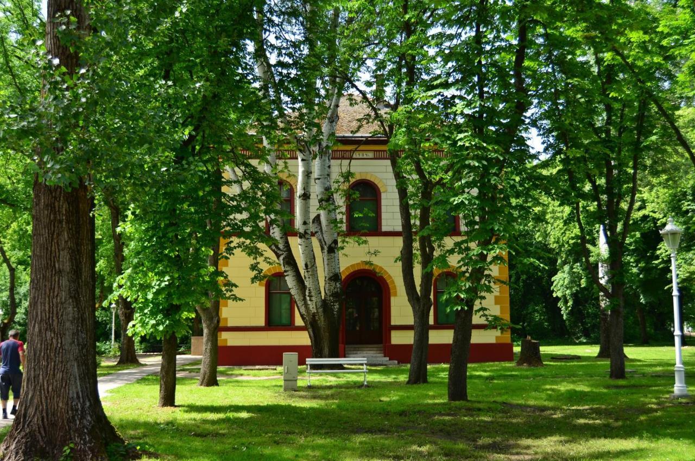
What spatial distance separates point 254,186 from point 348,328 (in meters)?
14.7

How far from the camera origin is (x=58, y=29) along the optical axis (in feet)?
25.3

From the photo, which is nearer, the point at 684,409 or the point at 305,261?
the point at 684,409

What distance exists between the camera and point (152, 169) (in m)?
8.58

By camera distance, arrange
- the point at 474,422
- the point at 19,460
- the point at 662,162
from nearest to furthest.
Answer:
the point at 19,460 → the point at 474,422 → the point at 662,162

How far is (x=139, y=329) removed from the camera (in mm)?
11562

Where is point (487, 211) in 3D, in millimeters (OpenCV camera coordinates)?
(2543, -339, 11727)

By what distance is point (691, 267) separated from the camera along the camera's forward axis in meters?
31.1

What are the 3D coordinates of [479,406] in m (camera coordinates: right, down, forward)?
(2.63, 3.51, 12.91)

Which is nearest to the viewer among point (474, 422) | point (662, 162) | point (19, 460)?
point (19, 460)

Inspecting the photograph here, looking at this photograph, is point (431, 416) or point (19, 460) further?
point (431, 416)

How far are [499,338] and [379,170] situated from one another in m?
8.38

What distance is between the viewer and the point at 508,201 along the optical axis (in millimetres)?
11781

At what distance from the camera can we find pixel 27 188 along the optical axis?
23453mm

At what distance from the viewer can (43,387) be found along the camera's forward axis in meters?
7.95

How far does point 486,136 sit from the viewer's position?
11828mm

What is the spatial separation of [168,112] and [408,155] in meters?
5.96

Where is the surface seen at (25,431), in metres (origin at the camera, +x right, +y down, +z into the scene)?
(-3.86, 2.41, 7.76)

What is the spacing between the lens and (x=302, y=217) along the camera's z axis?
20.5 m

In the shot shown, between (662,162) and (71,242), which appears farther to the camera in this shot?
(662,162)

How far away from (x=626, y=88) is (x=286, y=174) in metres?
14.0

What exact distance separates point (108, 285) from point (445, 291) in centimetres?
2362

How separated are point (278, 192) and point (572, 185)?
6976mm
